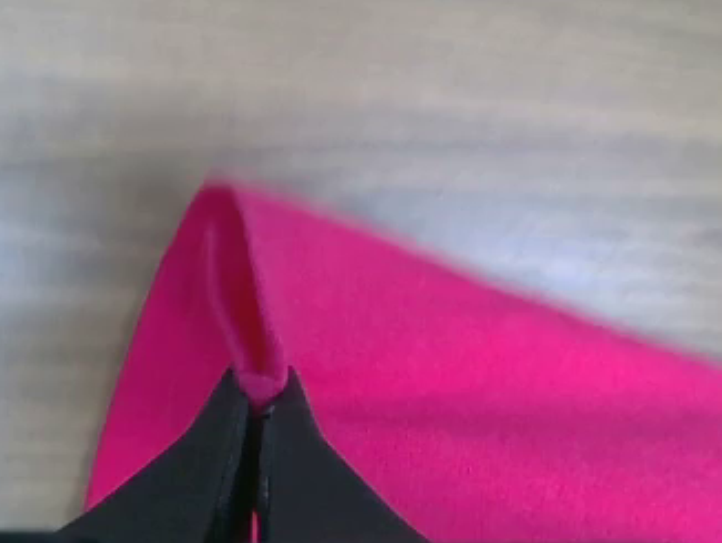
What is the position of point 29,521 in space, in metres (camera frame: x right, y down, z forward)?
(-0.086, 0.065, 0.218)

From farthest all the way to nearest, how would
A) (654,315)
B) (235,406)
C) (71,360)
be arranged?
(654,315), (71,360), (235,406)

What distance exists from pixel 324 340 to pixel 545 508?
81 millimetres

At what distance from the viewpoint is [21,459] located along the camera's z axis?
0.710ft

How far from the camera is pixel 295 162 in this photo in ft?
0.767

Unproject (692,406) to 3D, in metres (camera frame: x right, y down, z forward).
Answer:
(0.098, 0.040, 0.263)

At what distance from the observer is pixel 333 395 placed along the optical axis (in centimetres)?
22.8

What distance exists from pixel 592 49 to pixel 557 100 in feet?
0.062

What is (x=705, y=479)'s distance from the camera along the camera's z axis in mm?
261

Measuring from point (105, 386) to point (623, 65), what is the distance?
0.175 m

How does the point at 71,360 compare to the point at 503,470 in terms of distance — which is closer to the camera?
the point at 71,360

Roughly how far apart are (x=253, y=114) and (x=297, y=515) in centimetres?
16.2

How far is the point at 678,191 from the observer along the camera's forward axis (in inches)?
10.61

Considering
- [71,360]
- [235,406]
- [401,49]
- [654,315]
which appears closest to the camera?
[235,406]

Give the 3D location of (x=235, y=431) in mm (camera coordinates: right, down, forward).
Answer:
(-16, 20, 109)

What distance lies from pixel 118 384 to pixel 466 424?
95 mm

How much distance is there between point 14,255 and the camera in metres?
0.213

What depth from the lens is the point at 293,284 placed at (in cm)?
22.2

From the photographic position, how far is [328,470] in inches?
3.76

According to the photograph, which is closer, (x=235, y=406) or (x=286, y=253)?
(x=235, y=406)

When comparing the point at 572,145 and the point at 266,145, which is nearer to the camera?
the point at 266,145

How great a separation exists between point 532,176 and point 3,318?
151 millimetres

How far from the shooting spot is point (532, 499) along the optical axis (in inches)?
9.60
